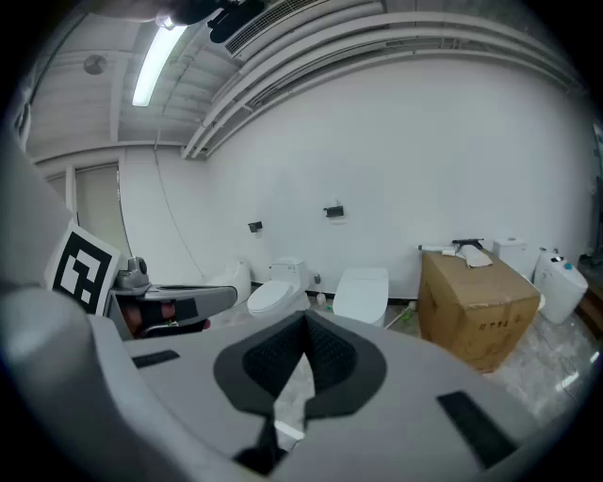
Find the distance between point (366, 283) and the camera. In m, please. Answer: approx. 1.075 meters
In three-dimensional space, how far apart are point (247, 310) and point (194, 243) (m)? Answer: approx. 1.508 meters
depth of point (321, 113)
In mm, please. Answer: approx. 1143 millimeters
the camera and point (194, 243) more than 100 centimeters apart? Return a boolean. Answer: true
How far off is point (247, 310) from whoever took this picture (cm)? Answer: approx. 185.8 centimeters
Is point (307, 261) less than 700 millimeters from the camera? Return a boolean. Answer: false
